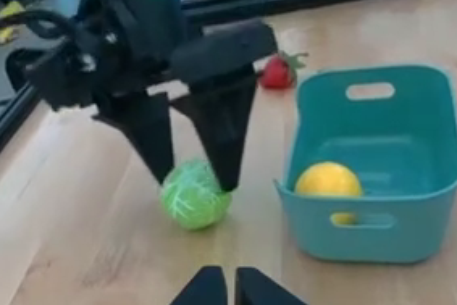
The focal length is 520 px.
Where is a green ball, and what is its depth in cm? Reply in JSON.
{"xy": [196, 199], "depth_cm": 36.1}
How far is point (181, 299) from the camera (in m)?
0.09
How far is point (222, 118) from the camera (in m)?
0.33
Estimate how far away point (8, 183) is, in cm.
50.6
